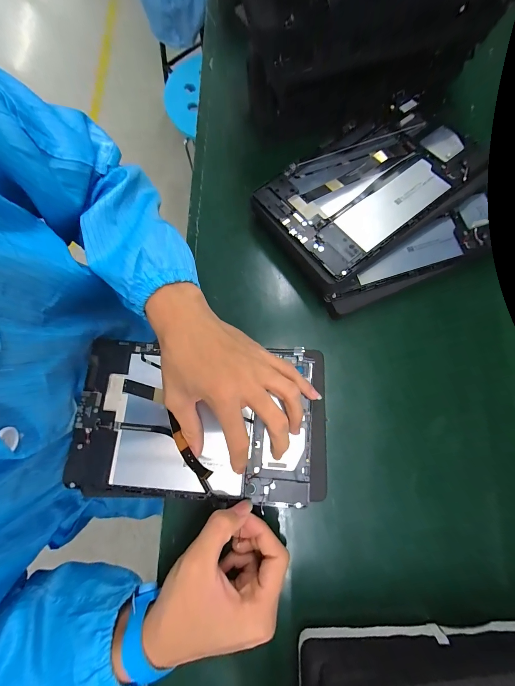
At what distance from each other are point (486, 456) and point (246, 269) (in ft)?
1.177

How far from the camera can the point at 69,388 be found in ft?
0.829

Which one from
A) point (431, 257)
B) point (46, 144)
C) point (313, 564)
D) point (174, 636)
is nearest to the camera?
point (174, 636)

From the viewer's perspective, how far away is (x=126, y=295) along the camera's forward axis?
0.830 ft

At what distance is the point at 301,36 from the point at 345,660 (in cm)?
60.7

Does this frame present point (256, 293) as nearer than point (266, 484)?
No

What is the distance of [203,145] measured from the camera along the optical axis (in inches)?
15.25

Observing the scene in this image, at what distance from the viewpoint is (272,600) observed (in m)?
0.212

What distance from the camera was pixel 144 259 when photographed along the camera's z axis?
248 millimetres

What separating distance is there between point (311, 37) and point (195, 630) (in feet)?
1.879

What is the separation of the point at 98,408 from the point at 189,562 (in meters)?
0.167

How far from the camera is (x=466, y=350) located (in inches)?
12.56

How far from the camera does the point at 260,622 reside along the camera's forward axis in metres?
0.203

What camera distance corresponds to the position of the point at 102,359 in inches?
11.47

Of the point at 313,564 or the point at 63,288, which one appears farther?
the point at 313,564

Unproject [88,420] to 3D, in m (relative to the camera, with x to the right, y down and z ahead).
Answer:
(-0.173, 0.079, 0.275)

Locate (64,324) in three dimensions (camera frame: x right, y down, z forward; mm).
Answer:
(-178, -17, 248)

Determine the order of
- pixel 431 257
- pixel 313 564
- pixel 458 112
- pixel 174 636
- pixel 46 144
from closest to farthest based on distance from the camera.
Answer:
pixel 174 636, pixel 46 144, pixel 313 564, pixel 431 257, pixel 458 112

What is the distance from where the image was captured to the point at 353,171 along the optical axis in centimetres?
31.6

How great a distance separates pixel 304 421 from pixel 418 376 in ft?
0.515

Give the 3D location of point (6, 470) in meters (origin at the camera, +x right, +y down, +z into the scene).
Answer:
(-0.187, 0.095, 0.200)

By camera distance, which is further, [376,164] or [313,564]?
[376,164]

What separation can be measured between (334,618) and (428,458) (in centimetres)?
18.8
